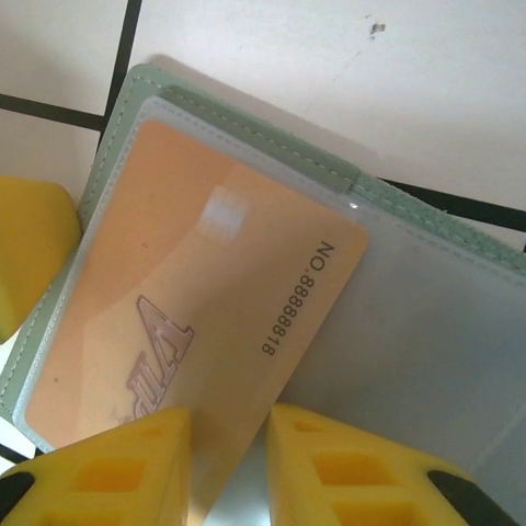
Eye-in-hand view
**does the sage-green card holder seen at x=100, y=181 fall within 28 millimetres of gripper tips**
no

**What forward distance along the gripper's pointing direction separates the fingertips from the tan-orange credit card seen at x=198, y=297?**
around 0.4 inches

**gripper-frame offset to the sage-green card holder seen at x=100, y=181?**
1.3 inches left, 1.7 inches up, 1.5 inches forward

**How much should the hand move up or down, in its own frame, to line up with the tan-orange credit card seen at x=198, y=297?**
1.0 inches up

